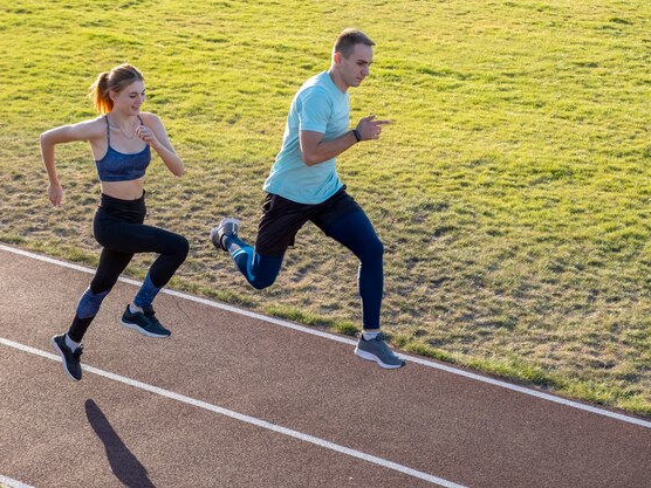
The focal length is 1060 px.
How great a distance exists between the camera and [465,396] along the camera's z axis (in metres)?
8.36

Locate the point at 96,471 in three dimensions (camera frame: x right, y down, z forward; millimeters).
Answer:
(-1510, 1499, 7000)

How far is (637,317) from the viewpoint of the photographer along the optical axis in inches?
394

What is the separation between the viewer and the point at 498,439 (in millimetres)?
7670

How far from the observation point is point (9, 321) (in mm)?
9432

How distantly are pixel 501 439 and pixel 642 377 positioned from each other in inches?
74.4

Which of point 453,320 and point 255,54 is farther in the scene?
point 255,54

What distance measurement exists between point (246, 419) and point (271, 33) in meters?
14.6

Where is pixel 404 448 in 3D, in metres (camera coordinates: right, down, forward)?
(0.56, 1.44, 7.48)

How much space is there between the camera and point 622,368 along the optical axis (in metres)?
9.06

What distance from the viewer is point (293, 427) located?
7.70 metres

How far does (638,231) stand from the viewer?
12223mm

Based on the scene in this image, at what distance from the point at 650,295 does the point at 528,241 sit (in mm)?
1670

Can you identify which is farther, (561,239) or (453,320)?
(561,239)

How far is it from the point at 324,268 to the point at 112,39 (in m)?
11.4

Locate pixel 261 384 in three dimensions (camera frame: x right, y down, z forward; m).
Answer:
(-0.50, 1.11, 8.36)

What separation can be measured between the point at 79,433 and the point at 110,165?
1904mm

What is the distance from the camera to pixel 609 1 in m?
23.0

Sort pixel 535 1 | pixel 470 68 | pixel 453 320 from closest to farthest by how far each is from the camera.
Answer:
pixel 453 320
pixel 470 68
pixel 535 1

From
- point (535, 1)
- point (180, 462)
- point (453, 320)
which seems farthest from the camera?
point (535, 1)

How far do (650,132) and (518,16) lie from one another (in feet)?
23.5

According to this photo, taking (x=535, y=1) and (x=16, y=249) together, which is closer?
(x=16, y=249)

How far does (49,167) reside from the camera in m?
7.46
